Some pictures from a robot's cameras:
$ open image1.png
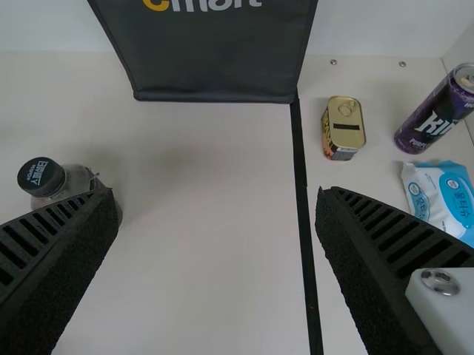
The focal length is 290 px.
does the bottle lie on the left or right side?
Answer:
Left
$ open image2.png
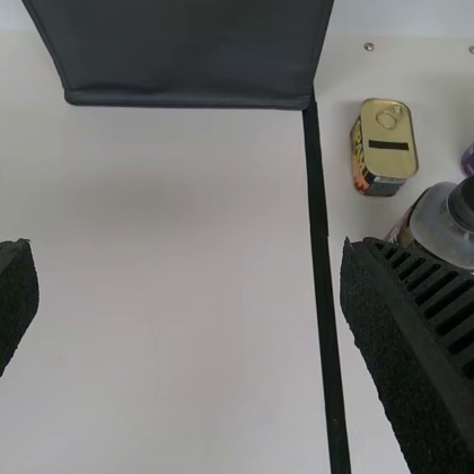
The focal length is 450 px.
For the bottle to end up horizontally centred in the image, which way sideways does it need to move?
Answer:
Left
